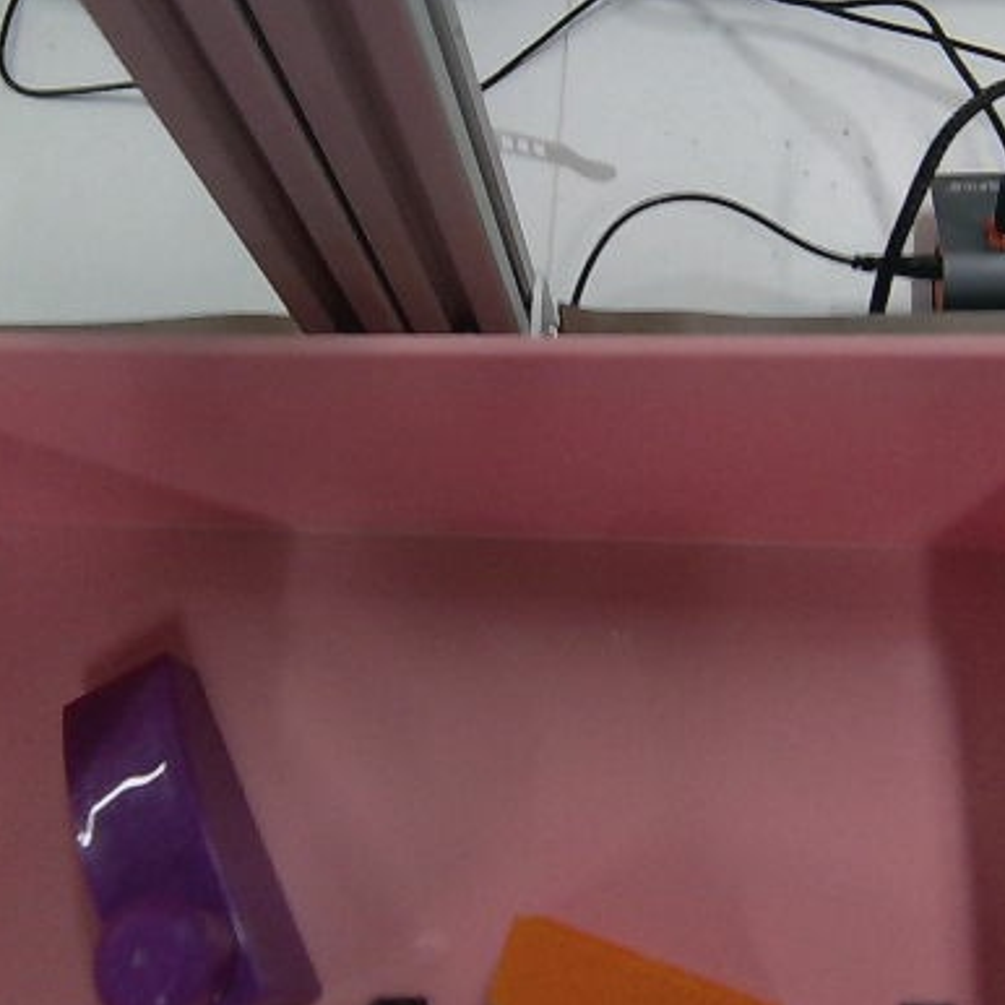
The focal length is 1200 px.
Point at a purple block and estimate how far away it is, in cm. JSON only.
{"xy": [199, 951], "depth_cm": 25.6}
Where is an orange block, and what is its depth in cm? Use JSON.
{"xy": [563, 980], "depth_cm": 26.2}
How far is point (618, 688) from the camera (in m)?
0.320
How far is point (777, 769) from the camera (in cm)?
30.6
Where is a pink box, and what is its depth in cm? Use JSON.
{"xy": [800, 667], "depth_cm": 31.6}
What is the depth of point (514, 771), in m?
0.314
